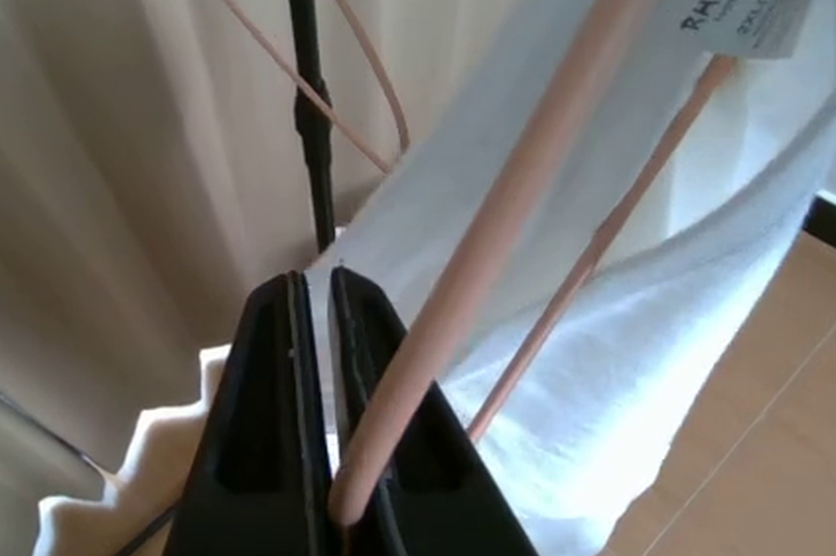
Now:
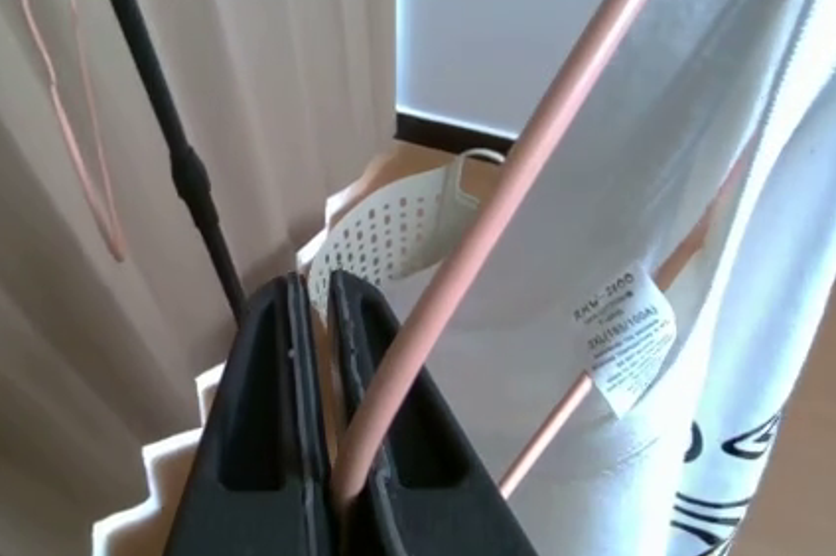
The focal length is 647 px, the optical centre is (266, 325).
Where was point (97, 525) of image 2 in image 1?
[143, 415]
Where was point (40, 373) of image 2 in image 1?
[119, 266]
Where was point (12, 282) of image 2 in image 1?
[111, 173]
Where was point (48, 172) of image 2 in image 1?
[170, 67]
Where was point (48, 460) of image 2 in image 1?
[109, 347]
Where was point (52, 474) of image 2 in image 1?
[110, 360]
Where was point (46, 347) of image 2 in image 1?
[130, 242]
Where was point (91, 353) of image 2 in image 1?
[173, 256]
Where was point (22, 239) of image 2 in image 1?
[130, 131]
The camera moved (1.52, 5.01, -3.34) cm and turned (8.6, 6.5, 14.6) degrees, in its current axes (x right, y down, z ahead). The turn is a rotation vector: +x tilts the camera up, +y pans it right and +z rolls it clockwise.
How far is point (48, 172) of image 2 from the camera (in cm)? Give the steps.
Same point in image 1: (170, 67)
Lens distortion: small
Corrected for the turn = (170, 67) rotated by (-8.6, -6.5, -14.6) degrees = (50, 208)
Disparity in y = 208 − 172 = 36 px
Pixels from centre = 208 − 325 = -117 px
Depth = (focal length × move down − pixels from centre × move ahead) / disparity = (647 × 5.01 − (-117) × (-3.34)) / 36 = (3241.47 − 390.78) / 36 = 2850.69 / 36 = 79.2 cm
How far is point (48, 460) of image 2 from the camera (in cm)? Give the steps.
Same point in image 1: (109, 347)
Lens distortion: small
Corrected for the turn = (109, 347) rotated by (-8.6, -6.5, -14.6) degrees = (49, 498)
Disparity in y = 498 − 460 = 38 px
Pixels from centre = 498 − 325 = 173 px
Depth = (focal length × move down − pixels from centre × move ahead) / disparity = (647 × 5.01 − 173 × (-3.34)) / 38 = (3241.47 − (-577.82)) / 38 = 3819.29 / 38 = 100.5 cm
